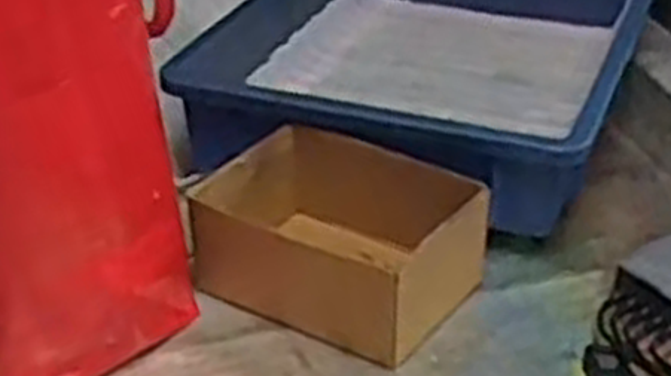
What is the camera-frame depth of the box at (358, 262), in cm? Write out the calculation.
Edges: (197, 183), (473, 293)
Actual size across the view ≈ 18.6 cm
Apparent size = √((473 − 197)² + (293 − 183)²) = 297 px
Focal length ≈ 1170 px
Depth = focal length × actual size / apparent size = 1170 × 18.6 / 297 = 73.3 cm
